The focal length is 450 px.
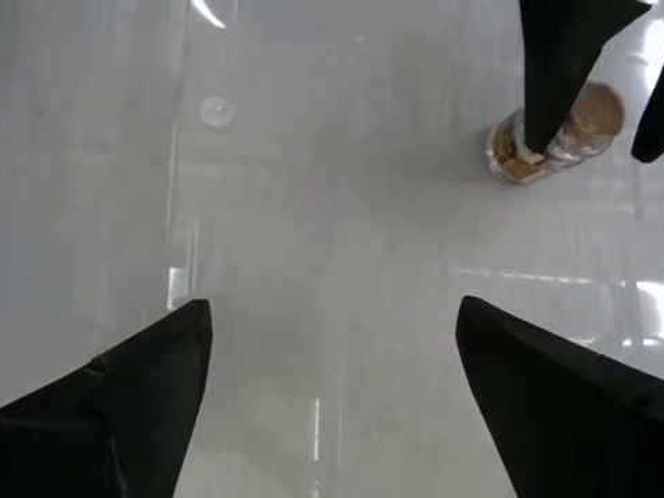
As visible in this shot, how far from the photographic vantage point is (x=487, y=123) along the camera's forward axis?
27.1 cm

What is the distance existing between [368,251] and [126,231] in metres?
0.120

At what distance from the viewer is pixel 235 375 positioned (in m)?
0.210

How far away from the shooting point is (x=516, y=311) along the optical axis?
25.6 cm

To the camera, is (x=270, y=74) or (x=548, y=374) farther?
(x=270, y=74)

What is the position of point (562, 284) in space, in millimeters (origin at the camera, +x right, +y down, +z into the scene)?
(132, 20, 267)

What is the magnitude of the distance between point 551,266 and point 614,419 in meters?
0.222

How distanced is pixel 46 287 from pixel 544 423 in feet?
0.655

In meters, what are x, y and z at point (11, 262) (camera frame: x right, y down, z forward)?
(-0.143, 0.006, 0.190)

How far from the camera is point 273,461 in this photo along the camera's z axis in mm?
208

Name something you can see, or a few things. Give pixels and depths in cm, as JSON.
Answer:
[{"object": "jar", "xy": [577, 140], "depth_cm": 21.8}]

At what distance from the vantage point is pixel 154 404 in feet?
0.235

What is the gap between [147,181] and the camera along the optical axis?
8.32 inches

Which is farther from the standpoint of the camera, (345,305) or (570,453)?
(345,305)

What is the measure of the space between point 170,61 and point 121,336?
13.9cm

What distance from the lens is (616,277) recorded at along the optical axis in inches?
10.97

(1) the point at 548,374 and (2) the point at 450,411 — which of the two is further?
(2) the point at 450,411

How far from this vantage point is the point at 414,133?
0.256m
